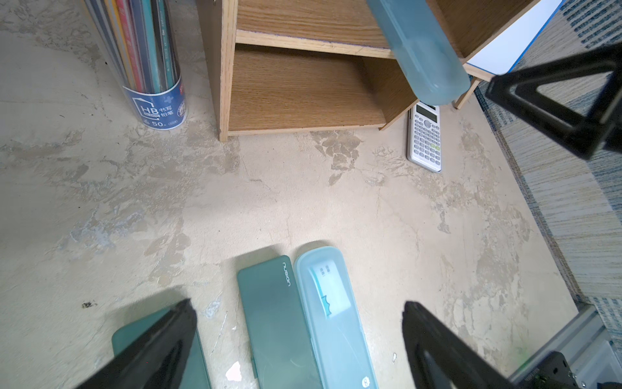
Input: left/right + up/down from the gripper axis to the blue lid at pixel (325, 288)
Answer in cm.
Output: 3.2 centimetres right / 15.4 centimetres down.
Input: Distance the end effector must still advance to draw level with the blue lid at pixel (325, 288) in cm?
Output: Approximately 14.1 centimetres.
